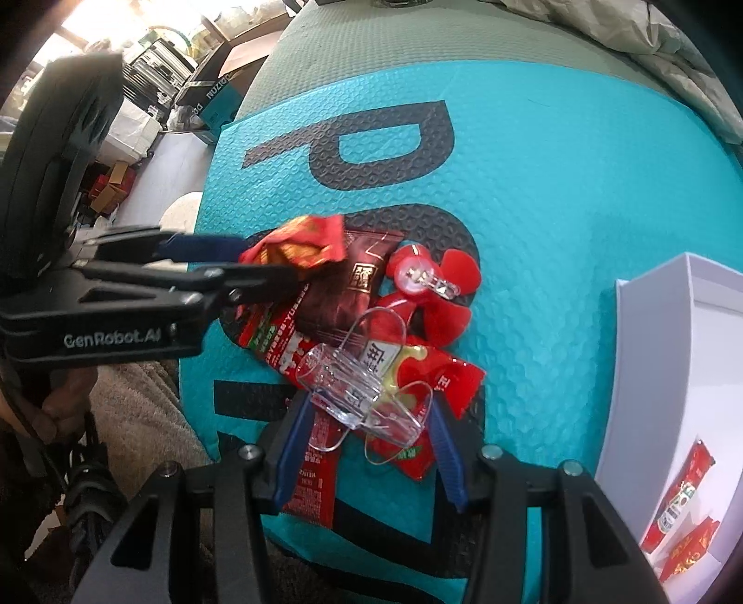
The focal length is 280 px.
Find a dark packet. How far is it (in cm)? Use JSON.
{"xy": [347, 288], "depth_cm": 12.3}
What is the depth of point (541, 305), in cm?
10.6
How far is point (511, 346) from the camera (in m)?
0.11
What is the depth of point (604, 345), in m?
0.09
